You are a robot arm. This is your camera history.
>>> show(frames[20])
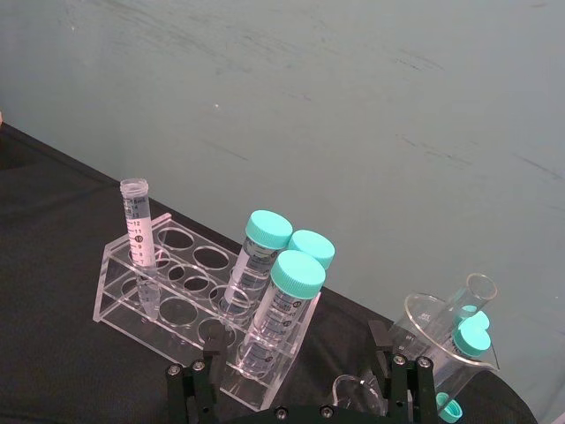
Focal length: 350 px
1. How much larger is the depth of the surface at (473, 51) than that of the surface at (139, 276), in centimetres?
~32.3 cm
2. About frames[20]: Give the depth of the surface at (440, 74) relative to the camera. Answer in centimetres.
~61.1 cm
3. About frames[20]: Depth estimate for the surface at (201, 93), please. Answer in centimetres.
~76.4 cm
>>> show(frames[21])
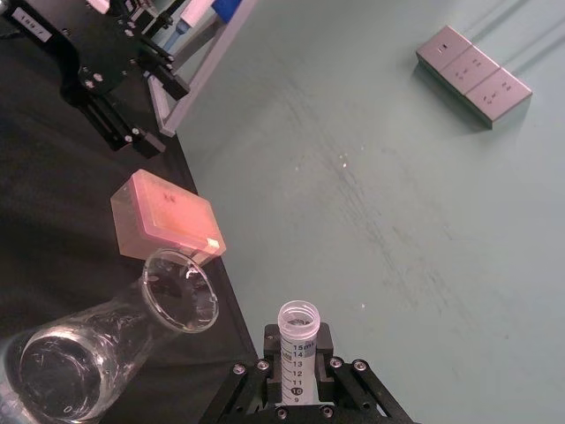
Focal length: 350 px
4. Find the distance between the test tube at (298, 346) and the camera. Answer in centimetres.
~14.1 cm
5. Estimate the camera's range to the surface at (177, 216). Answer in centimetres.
~38.6 cm
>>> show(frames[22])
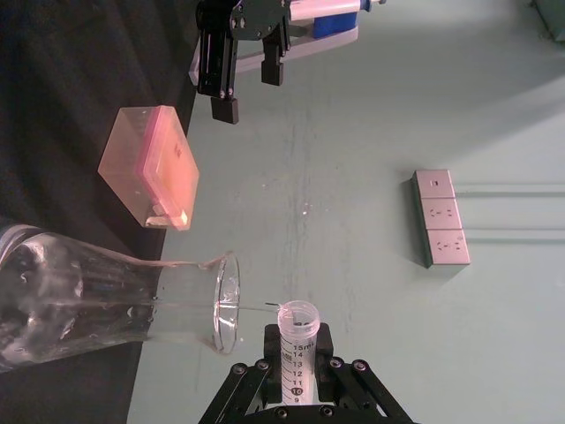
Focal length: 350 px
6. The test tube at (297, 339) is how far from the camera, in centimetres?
~14.1 cm
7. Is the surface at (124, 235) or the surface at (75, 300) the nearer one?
the surface at (75, 300)
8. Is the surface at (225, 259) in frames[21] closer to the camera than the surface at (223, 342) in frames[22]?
nope
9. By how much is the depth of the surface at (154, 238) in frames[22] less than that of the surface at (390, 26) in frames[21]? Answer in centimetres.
44.7 cm
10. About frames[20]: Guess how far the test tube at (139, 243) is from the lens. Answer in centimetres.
~25.0 cm
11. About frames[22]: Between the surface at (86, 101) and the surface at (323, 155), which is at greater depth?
the surface at (323, 155)
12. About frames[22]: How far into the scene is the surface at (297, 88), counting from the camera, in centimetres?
~105.9 cm
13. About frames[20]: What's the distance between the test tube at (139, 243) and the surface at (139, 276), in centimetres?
~2.9 cm
